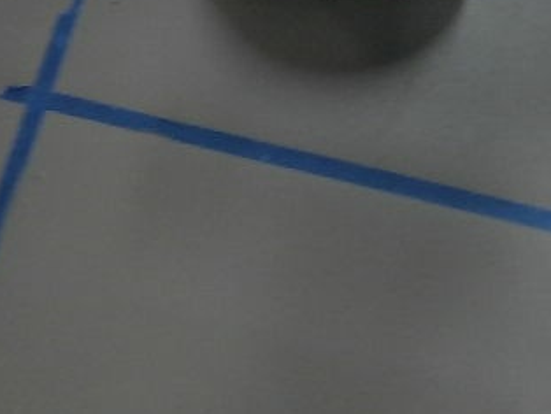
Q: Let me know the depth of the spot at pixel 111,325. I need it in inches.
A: 14.6 inches
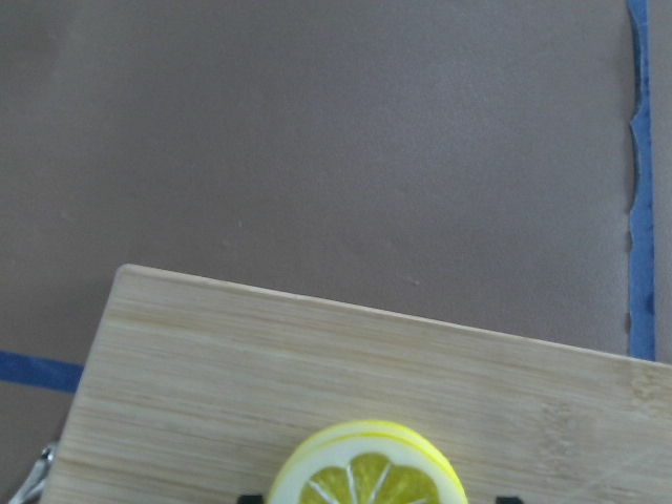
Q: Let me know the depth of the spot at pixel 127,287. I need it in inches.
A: 6.4 inches
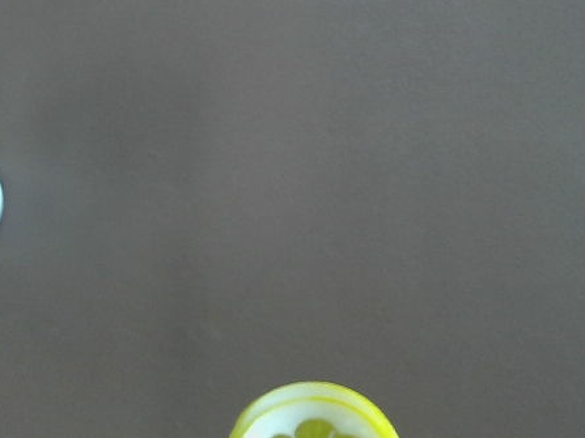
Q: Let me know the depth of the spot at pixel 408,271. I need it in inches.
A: 11.6 inches
